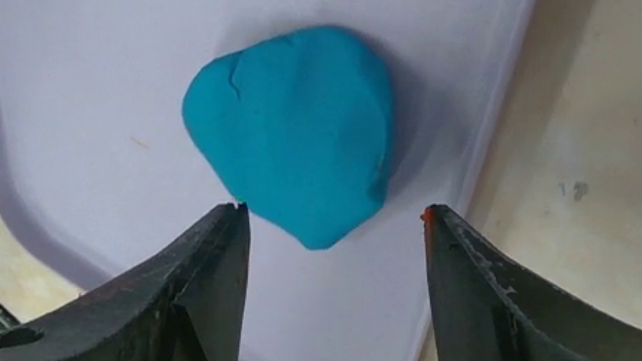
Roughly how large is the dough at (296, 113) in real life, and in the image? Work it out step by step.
Actual size ≈ 5.9 cm
Opposite edges: (249, 47), (370, 216)
Size in the image = √((370 − 249)² + (216 − 47)²) = 208 px
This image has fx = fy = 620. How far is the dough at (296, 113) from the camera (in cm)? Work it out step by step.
Distance = focal length × actual size / size in the image = 620 × 5.9 / 208 = 17.6 cm
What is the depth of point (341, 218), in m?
0.181
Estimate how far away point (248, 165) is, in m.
0.189
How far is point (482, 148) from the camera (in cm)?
16.8
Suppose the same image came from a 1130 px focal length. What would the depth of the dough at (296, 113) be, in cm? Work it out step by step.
Distance = focal length × actual size / size in the image = 1130 × 5.9 / 208 = 32.1 cm
